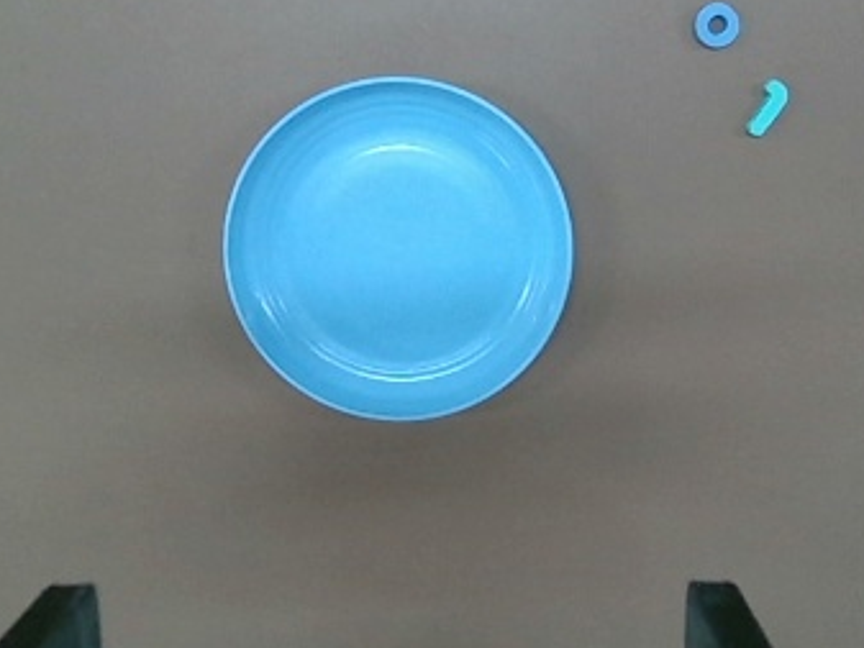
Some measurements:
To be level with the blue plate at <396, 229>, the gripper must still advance 42.1 centimeters.
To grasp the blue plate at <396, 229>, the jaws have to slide left.
